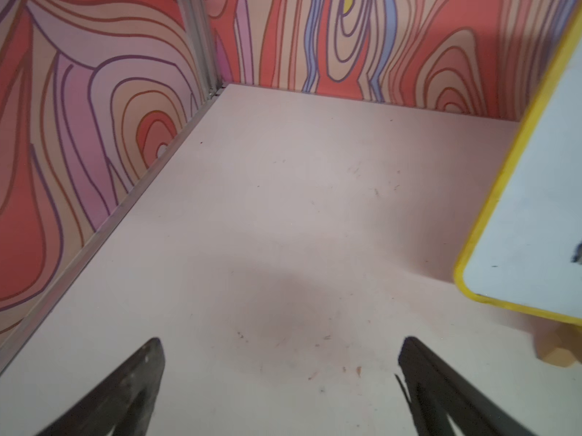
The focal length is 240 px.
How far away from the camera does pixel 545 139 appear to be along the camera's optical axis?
0.144 meters

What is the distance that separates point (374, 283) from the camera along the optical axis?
0.838 ft

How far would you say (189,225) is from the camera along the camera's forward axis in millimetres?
293

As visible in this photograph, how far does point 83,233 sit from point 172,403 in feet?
0.850

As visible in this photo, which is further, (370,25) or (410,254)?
(370,25)

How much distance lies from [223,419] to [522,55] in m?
0.578

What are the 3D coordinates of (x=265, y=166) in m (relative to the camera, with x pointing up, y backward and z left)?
(0.069, -0.350, 0.038)

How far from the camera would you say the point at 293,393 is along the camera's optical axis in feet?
0.664

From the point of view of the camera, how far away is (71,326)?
0.746 feet

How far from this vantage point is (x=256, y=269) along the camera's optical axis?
10.33 inches

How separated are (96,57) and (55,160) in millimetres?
130

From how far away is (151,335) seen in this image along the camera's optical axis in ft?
0.736

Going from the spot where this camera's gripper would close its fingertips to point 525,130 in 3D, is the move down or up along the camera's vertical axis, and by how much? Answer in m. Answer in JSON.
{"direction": "up", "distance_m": 0.096}

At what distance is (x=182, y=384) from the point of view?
0.204m

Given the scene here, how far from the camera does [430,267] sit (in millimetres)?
266

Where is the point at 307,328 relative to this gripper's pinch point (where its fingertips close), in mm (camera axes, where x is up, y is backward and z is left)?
(-48, -135, -18)

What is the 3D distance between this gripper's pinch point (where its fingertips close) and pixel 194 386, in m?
0.157

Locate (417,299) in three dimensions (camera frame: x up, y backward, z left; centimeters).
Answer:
(-7.5, -24.7, -12.4)

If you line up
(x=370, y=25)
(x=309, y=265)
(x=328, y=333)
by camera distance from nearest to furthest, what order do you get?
(x=328, y=333) → (x=309, y=265) → (x=370, y=25)

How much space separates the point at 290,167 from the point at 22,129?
11.71 inches

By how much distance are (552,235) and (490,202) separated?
0.045 metres

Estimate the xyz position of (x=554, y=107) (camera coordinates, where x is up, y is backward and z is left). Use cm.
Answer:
(5.6, -13.7, -14.2)

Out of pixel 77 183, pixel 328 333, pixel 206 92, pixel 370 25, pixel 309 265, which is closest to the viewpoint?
pixel 328 333

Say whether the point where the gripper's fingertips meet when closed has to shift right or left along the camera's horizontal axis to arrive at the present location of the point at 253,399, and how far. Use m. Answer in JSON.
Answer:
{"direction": "left", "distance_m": 0.027}

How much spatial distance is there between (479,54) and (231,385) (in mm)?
537

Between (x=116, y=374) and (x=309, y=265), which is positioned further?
(x=309, y=265)

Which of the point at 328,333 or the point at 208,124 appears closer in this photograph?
the point at 328,333
